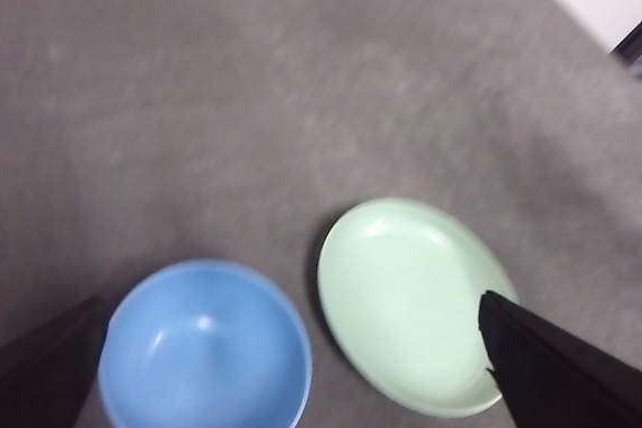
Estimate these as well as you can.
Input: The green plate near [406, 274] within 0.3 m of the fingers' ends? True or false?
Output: False
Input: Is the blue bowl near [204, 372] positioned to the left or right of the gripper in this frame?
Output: left
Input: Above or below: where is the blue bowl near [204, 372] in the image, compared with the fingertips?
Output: Below
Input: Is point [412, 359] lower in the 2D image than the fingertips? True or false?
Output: True
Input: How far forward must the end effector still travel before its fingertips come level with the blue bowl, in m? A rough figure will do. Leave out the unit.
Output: 0.20
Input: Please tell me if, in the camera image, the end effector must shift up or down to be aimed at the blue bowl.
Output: down
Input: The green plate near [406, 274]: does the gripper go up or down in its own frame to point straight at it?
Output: down
